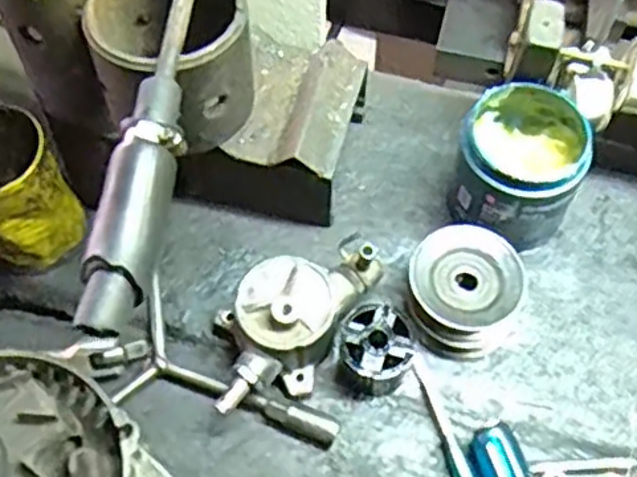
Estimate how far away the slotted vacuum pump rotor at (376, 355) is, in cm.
52.4
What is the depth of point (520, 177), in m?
0.528
